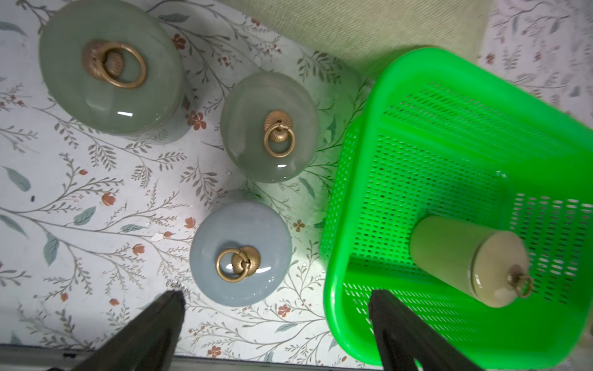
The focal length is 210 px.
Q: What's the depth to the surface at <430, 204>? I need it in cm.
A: It's roughly 30 cm from the lens.
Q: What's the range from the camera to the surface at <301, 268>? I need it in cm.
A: About 27 cm.
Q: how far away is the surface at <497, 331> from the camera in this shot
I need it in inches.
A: 10 in.
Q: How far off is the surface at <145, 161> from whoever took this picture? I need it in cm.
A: That's 22 cm.
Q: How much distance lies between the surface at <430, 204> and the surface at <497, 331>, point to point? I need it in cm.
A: About 16 cm apart.
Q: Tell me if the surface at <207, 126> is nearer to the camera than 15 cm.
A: no
